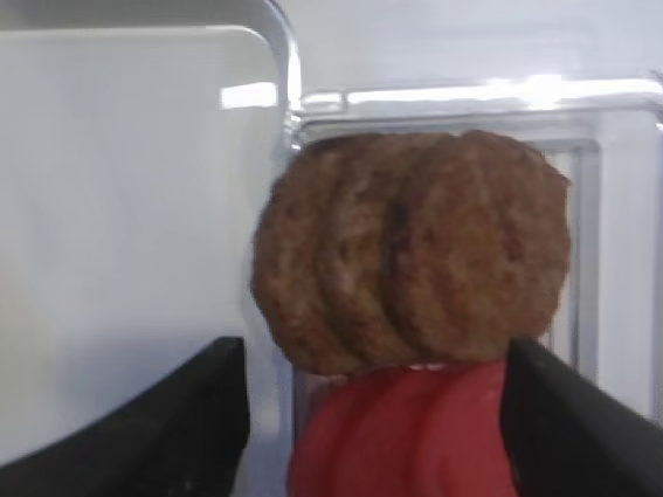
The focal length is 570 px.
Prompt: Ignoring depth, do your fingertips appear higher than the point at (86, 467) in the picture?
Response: yes

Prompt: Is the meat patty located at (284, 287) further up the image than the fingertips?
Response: yes

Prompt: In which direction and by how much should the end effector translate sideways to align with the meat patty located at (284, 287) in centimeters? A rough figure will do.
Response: left by 3 centimetres

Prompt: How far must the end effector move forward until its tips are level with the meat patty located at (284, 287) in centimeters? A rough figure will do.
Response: approx. 6 centimetres

